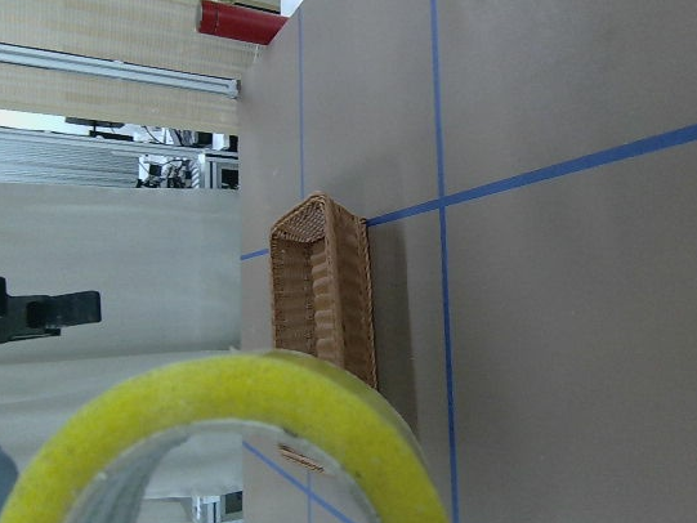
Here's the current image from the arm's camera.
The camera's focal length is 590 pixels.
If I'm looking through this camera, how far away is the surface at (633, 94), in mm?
400 mm.
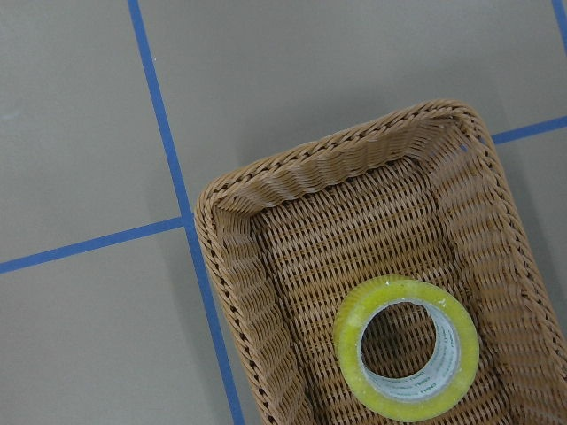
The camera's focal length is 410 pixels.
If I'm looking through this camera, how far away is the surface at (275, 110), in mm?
401 mm.
